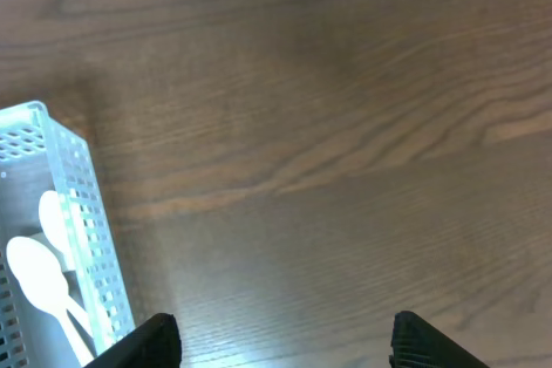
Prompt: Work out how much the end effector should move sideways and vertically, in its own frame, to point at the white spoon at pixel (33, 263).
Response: 23.8 centimeters to the left, then 13.2 centimeters down

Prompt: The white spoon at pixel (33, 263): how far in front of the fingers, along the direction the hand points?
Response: roughly 23.3 centimeters

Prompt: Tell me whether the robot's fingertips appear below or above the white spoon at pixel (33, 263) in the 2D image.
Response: below

